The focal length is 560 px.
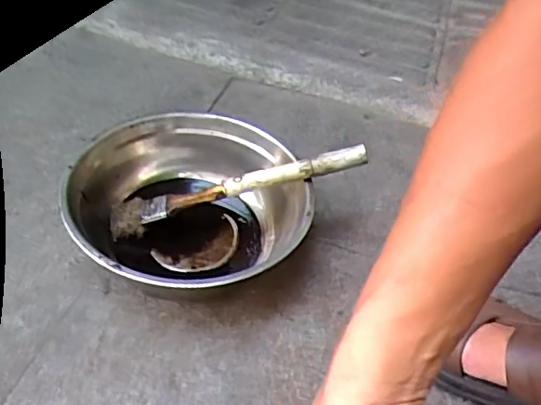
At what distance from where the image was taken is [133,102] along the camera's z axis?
0.77m

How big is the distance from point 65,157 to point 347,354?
49.4cm

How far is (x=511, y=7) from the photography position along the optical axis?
0.938 ft

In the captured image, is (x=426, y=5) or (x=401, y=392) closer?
(x=401, y=392)

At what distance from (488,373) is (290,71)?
0.52 meters

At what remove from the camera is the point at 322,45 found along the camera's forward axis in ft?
3.10

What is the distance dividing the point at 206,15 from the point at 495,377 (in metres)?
0.75

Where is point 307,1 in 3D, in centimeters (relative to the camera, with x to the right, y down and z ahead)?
(6.9, -37.7, 105.8)

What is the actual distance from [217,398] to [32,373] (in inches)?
6.48

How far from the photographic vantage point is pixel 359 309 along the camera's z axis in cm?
29.4

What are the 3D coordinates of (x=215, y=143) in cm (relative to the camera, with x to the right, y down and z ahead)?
(-6.6, -7.1, 67.6)

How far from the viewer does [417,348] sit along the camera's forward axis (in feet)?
0.94

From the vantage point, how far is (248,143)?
66.0cm

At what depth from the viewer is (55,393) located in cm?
48.7

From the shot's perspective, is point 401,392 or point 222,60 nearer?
point 401,392

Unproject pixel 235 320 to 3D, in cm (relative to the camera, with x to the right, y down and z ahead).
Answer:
(-3.4, 11.6, 55.4)

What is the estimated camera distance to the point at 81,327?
0.54m

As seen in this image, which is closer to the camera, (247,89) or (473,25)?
(247,89)

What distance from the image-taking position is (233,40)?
2.848ft

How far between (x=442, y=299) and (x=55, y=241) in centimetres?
44.6

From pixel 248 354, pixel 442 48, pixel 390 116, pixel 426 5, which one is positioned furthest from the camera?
pixel 426 5

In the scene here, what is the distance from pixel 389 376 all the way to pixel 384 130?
56.5cm

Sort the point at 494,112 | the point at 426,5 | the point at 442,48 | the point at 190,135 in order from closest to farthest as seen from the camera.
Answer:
the point at 494,112
the point at 190,135
the point at 442,48
the point at 426,5
